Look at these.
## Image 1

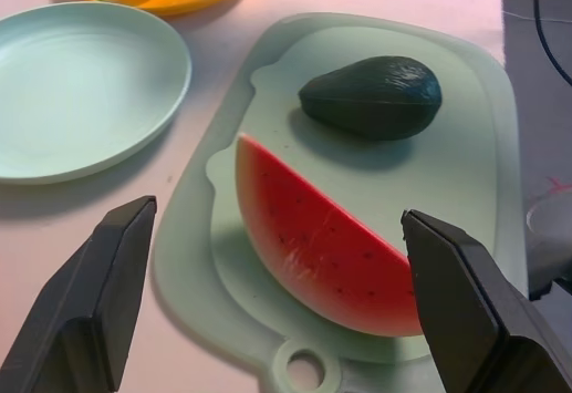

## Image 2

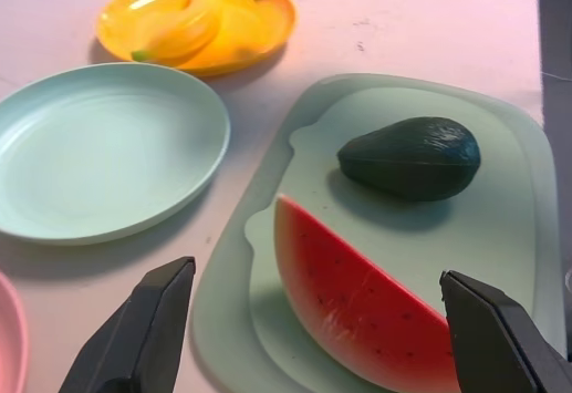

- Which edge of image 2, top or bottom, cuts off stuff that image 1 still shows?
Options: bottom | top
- bottom
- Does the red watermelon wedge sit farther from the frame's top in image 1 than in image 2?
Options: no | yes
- no
